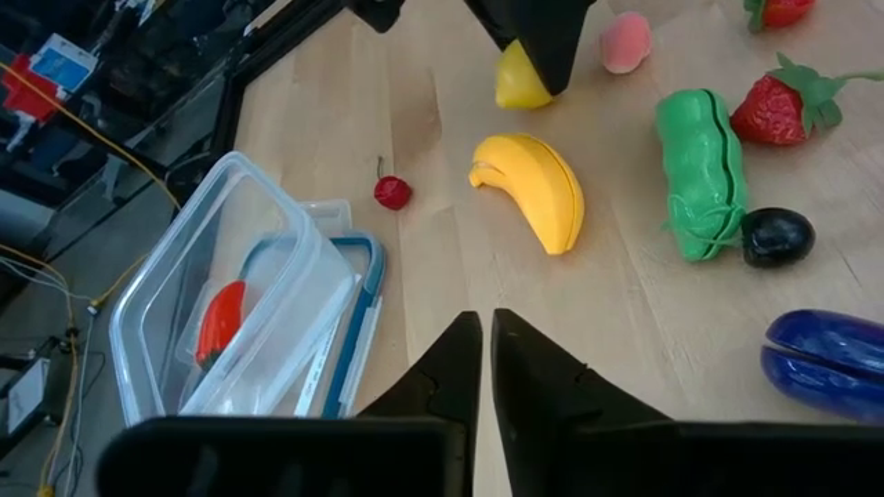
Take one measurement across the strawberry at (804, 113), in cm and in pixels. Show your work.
Real size ≈ 3.1 cm
Edges: (799, 142), (813, 69)
Size in pixels = sqrt((813 - 799)^2 + (142 - 69)^2) = 74 px
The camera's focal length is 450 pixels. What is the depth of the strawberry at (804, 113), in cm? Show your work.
Distance = focal length * real size / size in pixels = 450 * 3.1 / 74 = 18.9 cm
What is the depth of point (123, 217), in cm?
323.6
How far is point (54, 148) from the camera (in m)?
3.096
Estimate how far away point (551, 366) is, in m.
0.075
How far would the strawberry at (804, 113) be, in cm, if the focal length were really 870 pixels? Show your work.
Distance = focal length * real size / size in pixels = 870 * 3.1 / 74 = 36.4 cm
